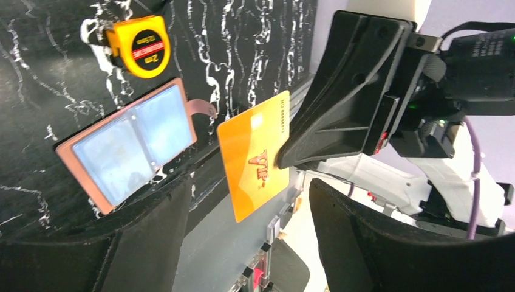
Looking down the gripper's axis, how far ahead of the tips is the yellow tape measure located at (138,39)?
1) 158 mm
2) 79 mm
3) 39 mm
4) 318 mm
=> 1
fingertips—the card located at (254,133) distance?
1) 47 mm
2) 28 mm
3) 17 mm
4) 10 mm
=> 2
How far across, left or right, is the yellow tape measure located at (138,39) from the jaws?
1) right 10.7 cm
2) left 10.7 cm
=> 2
